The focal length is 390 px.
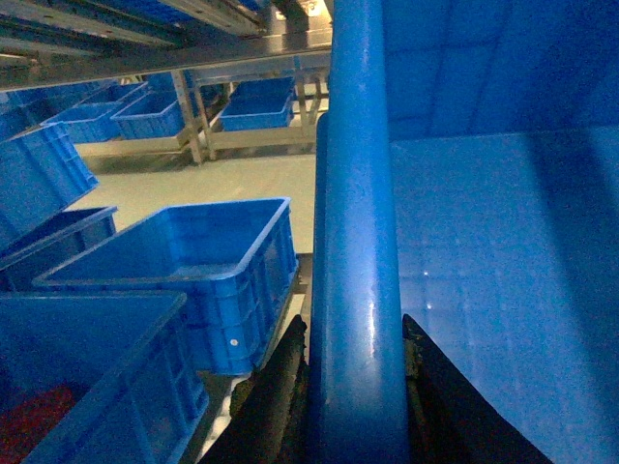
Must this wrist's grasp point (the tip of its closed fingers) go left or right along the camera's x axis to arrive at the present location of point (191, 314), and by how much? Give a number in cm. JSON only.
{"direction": "left", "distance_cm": 18.4}

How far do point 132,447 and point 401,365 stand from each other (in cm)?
39.2

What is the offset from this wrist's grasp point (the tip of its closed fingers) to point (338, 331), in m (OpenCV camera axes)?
(-0.004, -0.004, -0.019)

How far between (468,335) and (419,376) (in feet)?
0.55

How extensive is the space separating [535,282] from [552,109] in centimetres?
11.5

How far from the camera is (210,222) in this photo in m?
0.93

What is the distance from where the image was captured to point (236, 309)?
53.1 centimetres

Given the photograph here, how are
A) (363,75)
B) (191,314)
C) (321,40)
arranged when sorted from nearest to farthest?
(363,75) → (191,314) → (321,40)

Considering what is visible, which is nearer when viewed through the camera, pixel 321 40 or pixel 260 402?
pixel 260 402

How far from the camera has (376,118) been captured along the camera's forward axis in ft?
0.34

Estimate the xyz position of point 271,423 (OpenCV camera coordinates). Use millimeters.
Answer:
(-8, 32, 66)

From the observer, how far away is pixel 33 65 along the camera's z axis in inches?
30.64

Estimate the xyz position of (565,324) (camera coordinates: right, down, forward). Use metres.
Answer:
(0.142, 0.049, 0.222)

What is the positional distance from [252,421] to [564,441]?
20.0 centimetres

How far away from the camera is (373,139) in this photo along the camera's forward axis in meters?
0.10

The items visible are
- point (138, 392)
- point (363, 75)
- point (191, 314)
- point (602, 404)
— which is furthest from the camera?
point (191, 314)

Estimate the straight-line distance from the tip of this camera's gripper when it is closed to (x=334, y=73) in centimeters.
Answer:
7.6

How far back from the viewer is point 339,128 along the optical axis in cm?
10.4

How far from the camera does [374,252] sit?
88 millimetres

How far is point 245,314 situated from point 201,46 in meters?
0.51

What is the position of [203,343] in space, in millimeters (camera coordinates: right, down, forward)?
(-163, 148, 551)

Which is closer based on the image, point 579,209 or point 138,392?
point 579,209

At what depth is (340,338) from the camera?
80 millimetres

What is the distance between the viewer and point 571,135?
0.26 m

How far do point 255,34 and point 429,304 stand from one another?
25.76 inches

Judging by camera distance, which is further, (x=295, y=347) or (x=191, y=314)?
(x=191, y=314)

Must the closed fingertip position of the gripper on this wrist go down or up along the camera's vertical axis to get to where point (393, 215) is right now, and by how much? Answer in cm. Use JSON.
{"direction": "up", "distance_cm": 2.9}
